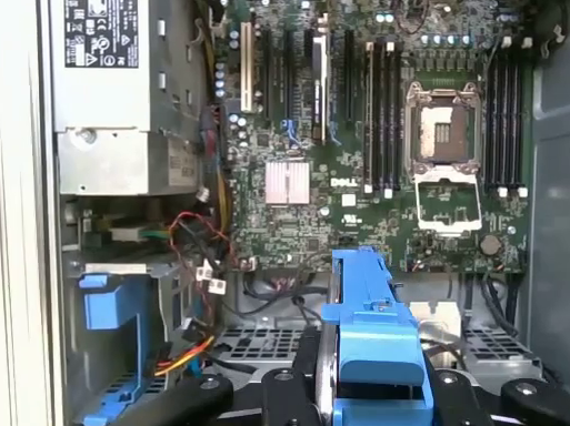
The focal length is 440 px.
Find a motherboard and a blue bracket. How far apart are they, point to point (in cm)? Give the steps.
Motherboard: pixel (376, 112), depth ≈ 43.9 cm
Blue bracket: pixel (379, 340), depth ≈ 9.8 cm
Gap in the image plane ≈ 13.5 cm
Depth gap = 43.9 - 9.8 = 34.1 cm
Straight-line distance = √(gap in the image plane² + depth gap²) = √(13.5² + 34.1²) = 36.7 cm
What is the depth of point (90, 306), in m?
0.314
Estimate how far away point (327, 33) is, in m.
0.370
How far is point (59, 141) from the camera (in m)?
0.298
